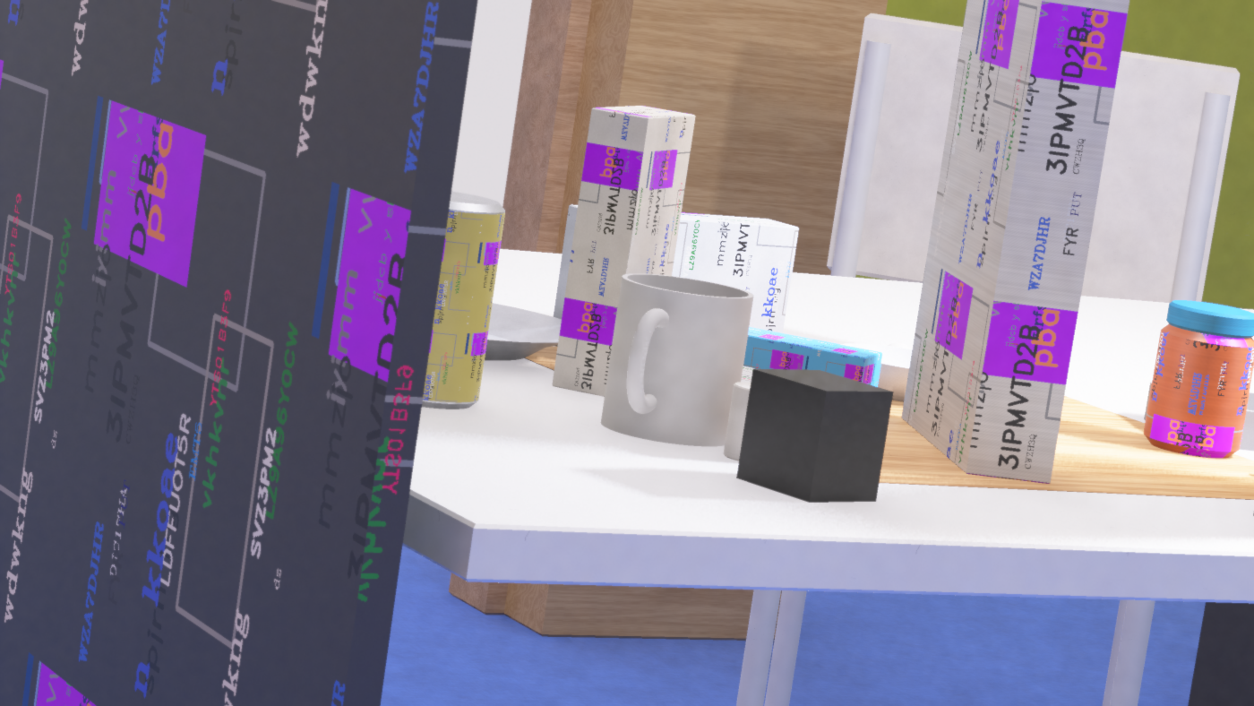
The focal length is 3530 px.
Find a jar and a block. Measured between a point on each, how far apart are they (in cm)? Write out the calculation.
Jar: at (1201, 380), depth ≈ 230.3 cm
Block: at (814, 435), depth ≈ 193.3 cm
Difference in the image plane ≈ 27.4 cm
Depth difference = 230.3 - 193.3 = 37.0 cm
Straight-line distance = √(difference in the image plane² + depth difference²) = √(27.4² + 37.0²) = 46.0 cm
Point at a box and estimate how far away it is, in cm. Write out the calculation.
Position in the image: (619, 229)
Edge pixels: (601, 395), (644, 107)
Span in the image = √((644 - 601)² + (395 - 107)²) = 291 px
Real span ≈ 18.1 cm
Distance from the camera = focal length × real span / span in the image = 3530 × 18.1 / 291 = 219.6 cm
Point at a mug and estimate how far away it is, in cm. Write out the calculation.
Position in the image: (675, 358)
Edge pixels: (611, 350), (742, 370)
Span in the image = √((742 - 611)² + (370 - 350)²) = 133 px
Real span ≈ 7.8 cm
Distance from the camera = focal length × real span / span in the image = 3530 × 7.8 / 133 = 207.0 cm
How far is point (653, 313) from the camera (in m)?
2.034
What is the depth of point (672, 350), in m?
2.054
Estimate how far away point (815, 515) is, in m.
1.899
